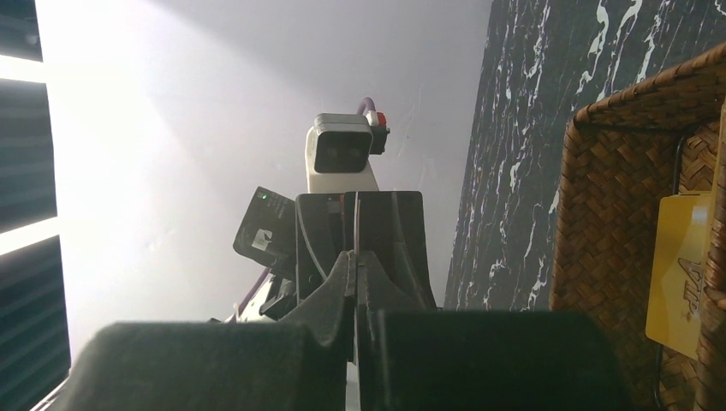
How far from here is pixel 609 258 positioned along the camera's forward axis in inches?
9.42

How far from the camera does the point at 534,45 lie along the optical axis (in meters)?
0.488

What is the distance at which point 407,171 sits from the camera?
0.832 meters

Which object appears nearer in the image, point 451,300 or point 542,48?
point 542,48

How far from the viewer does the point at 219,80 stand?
2.610ft

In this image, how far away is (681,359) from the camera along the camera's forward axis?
0.744 feet

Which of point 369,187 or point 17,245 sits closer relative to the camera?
point 369,187

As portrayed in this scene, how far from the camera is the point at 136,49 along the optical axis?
2.575ft

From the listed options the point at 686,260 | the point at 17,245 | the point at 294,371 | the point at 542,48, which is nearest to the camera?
the point at 294,371

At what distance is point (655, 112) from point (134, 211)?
971 mm

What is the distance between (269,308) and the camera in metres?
0.396

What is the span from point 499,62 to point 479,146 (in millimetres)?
147

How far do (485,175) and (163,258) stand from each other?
76.7 cm

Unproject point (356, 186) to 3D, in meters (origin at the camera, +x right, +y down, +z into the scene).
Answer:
(-0.006, -0.019, 0.299)

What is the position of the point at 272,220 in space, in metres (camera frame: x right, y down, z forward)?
(-0.082, 0.010, 0.334)

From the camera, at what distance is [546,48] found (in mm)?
454

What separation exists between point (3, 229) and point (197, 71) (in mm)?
2081

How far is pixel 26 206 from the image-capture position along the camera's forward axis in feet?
7.172

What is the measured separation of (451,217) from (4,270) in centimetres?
236.3

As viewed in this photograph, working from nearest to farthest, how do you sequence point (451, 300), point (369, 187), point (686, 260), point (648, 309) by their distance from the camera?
point (686, 260), point (648, 309), point (369, 187), point (451, 300)

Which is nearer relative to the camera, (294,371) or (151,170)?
(294,371)

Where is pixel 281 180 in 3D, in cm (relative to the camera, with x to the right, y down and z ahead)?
(-18.7, -6.6, 84.4)

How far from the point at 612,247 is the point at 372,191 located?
0.166 meters
